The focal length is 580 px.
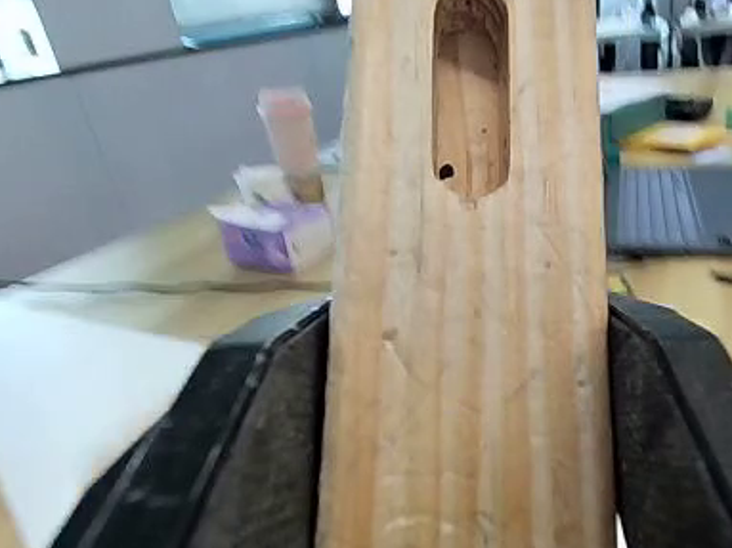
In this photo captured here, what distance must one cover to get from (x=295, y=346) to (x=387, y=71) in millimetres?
46

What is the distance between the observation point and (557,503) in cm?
7.4

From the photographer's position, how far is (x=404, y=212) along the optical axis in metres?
0.087

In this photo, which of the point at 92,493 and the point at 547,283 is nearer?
the point at 92,493

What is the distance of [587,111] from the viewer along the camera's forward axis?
8.9 centimetres

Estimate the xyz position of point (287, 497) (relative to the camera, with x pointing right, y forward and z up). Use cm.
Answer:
(-0.9, 7.2, -2.7)

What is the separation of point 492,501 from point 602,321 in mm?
29

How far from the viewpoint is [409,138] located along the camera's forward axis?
9.0cm

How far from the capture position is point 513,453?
0.249 feet

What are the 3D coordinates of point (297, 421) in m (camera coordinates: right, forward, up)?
(-0.009, 0.077, -0.019)

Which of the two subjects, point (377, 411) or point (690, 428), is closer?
point (690, 428)

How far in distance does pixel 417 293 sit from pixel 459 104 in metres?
0.035

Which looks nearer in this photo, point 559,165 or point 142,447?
point 142,447

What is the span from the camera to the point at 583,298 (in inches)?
3.15

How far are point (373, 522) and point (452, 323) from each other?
0.028 metres

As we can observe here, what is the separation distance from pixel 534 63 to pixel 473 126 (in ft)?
0.045

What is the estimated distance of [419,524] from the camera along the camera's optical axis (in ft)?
0.248

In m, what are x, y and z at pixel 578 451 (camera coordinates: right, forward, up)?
(0.029, 0.075, -0.024)

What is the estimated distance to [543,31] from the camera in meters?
0.093

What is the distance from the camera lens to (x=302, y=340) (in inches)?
3.13

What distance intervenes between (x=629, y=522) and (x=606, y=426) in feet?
0.040
